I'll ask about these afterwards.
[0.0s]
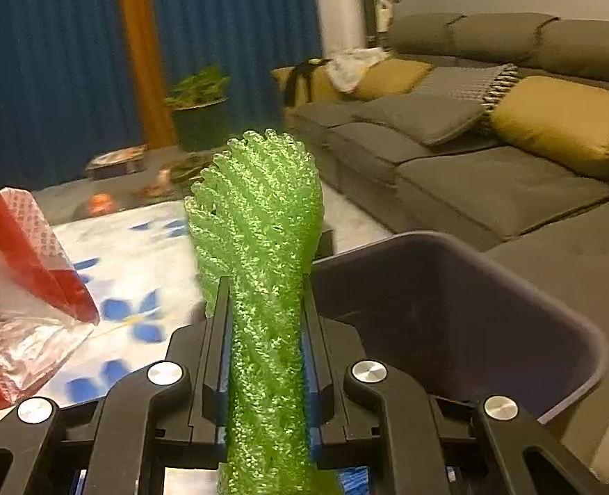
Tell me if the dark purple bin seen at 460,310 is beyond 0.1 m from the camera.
yep

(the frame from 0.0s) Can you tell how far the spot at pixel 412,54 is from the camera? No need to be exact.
Roughly 2.44 m from the viewpoint.

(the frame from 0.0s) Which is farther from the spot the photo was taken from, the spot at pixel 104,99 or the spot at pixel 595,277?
the spot at pixel 104,99

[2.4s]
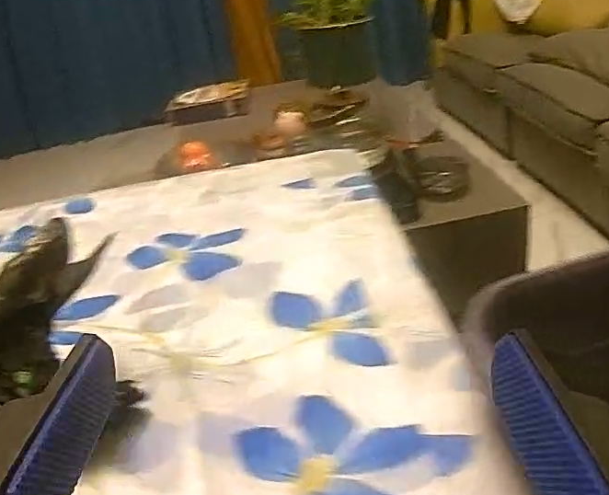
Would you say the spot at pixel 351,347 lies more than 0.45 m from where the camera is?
nope

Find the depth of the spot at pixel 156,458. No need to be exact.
That's 0.27 m.

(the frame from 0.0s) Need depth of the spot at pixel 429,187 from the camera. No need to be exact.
1.35 m.

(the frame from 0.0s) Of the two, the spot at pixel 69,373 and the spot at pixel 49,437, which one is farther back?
The spot at pixel 69,373 is more distant.

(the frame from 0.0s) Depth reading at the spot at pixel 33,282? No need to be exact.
I'd say 0.15 m.

